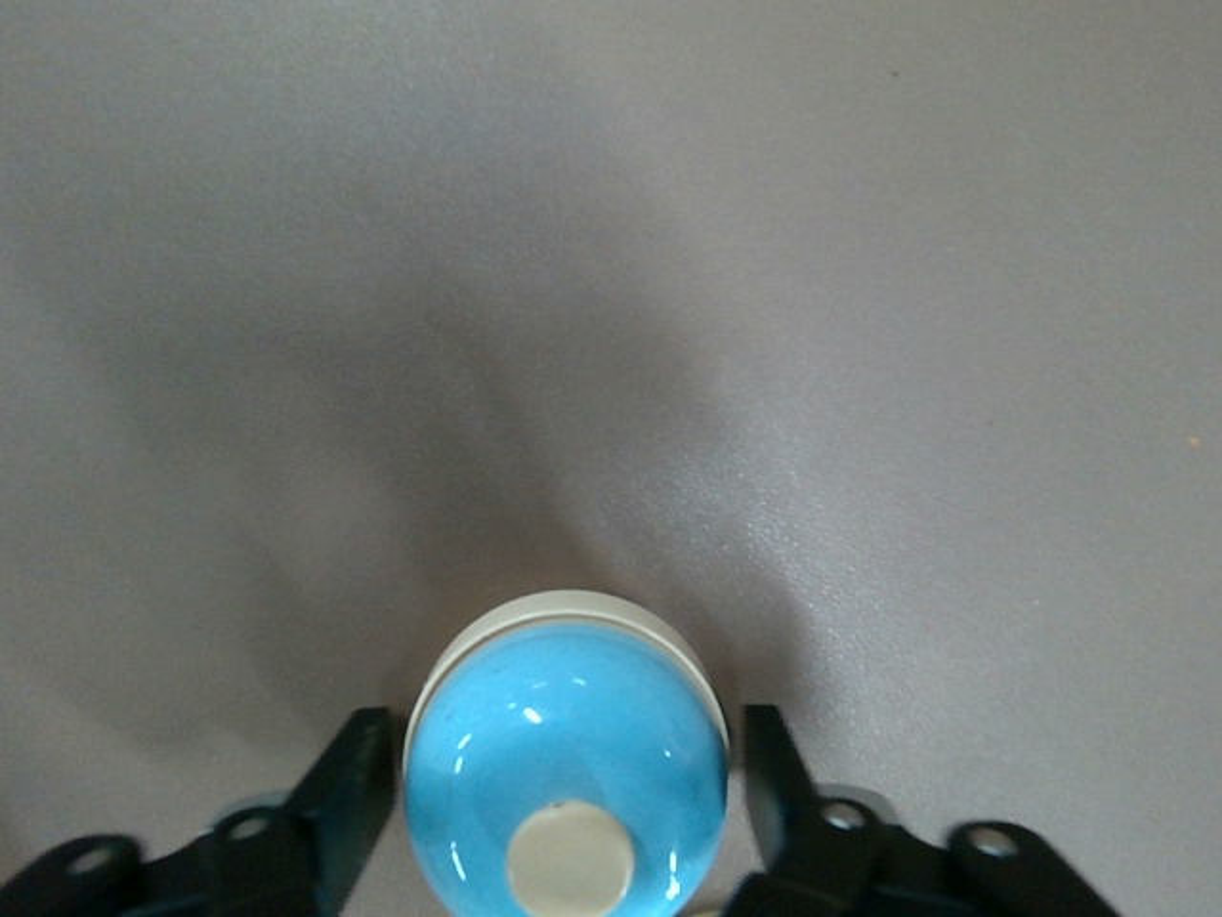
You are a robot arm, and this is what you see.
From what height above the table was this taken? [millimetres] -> Approx. 148 millimetres
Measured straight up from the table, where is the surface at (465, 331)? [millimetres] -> Approx. 0 millimetres
